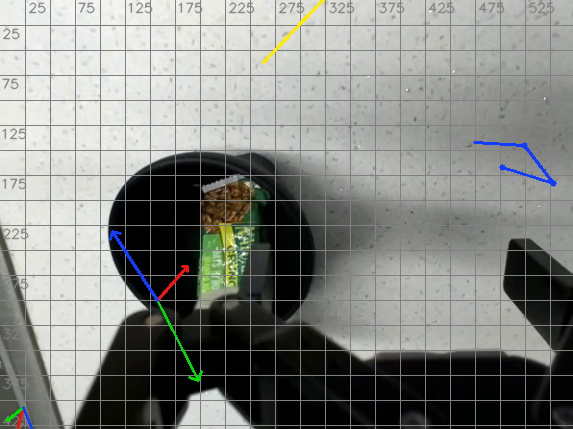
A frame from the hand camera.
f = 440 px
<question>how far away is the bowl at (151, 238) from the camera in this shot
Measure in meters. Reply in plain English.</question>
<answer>Around 0.282 m.</answer>
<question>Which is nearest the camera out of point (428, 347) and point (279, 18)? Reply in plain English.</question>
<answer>That would be point (279, 18).</answer>
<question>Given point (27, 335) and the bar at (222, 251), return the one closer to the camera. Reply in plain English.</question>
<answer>The bar at (222, 251) is closer.</answer>
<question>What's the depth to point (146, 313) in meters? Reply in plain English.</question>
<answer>That's 0.109 m.</answer>
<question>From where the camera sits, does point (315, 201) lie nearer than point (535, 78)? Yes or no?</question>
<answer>no</answer>
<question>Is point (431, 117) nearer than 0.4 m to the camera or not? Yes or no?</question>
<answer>yes</answer>
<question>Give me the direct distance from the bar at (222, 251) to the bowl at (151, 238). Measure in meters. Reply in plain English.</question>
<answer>It comes to 0.049 m.</answer>
